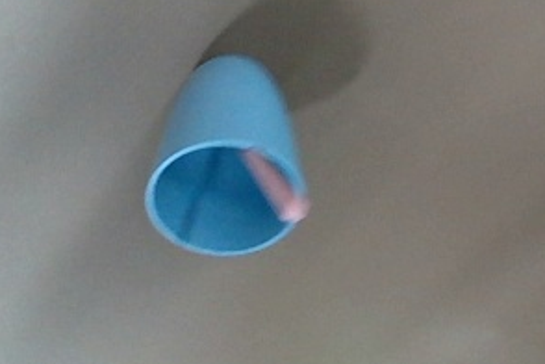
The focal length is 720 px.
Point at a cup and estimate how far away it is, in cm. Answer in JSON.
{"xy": [225, 173], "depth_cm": 43.5}
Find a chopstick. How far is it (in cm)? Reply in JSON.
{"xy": [280, 190], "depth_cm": 38.4}
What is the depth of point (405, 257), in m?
0.55
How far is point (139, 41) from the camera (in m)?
0.41
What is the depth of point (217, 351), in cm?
58.6
